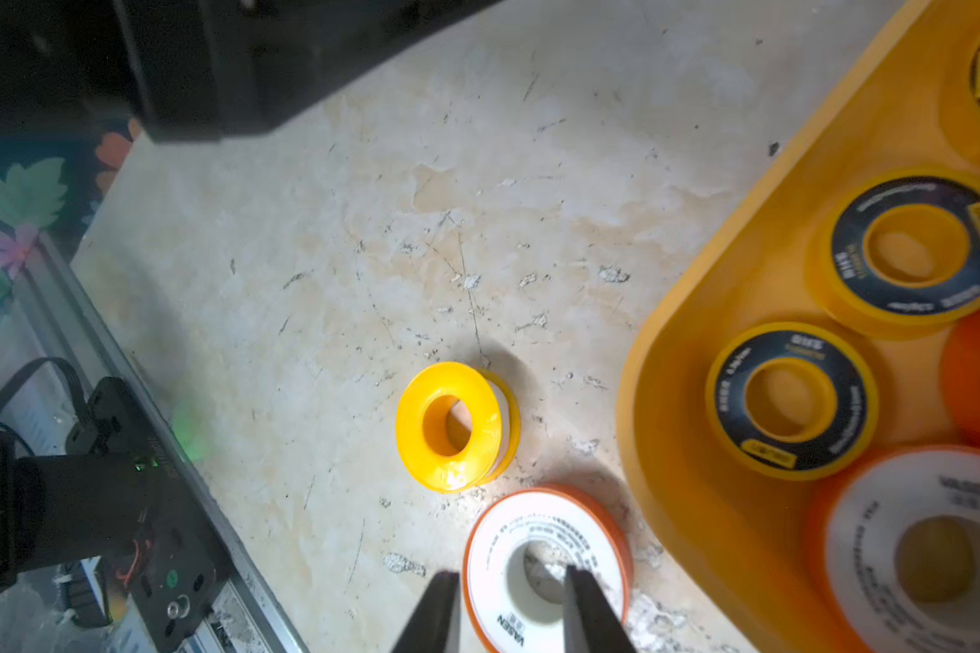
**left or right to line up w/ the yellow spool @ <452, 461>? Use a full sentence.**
Horizontally, the yellow spool @ <452, 461> is offset from the gripper to the left.

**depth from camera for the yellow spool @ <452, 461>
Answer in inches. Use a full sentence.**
The camera's distance to the yellow spool @ <452, 461> comes out to 7.7 inches.

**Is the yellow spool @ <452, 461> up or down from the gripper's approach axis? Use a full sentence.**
In the gripper's own frame, pointing straight at the yellow spool @ <452, 461> requires the gripper to move down.

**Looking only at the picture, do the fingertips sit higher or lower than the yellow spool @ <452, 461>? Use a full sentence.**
In the picture, the fingertips appear lower than the yellow spool @ <452, 461>.

